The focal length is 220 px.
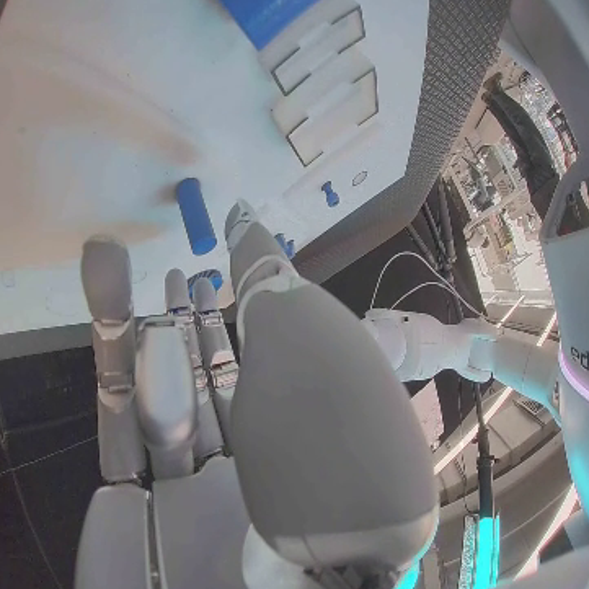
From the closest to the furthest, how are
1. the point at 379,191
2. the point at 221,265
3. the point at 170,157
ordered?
the point at 170,157 → the point at 221,265 → the point at 379,191

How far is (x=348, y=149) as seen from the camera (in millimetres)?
193

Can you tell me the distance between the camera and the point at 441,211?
0.645 meters

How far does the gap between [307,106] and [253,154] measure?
49 millimetres

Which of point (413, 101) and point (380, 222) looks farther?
point (380, 222)

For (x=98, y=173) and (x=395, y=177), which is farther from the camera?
(x=395, y=177)

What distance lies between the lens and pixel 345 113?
0.132 metres

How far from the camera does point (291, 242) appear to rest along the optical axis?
0.305 meters

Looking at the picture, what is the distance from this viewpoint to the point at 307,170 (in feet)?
0.638

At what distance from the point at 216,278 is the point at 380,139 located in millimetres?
232

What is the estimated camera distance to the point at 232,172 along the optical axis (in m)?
0.153

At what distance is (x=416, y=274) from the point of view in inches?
32.67

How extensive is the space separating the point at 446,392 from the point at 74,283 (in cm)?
147.2

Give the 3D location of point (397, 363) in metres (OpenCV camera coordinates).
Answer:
(0.178, 0.090, 0.352)

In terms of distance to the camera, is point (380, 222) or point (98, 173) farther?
point (380, 222)

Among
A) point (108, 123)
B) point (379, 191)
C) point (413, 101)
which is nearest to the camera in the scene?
point (108, 123)

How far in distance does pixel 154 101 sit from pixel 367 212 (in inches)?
14.56

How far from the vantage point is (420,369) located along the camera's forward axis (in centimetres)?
37.4

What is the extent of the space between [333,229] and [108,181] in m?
0.333

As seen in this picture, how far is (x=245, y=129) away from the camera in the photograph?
0.417 feet

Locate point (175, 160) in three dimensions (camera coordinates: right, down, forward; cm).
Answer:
(-7.1, -6.8, 11.5)

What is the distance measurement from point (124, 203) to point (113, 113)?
0.056 meters

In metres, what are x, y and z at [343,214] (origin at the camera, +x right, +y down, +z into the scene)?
(0.077, -0.100, 0.335)
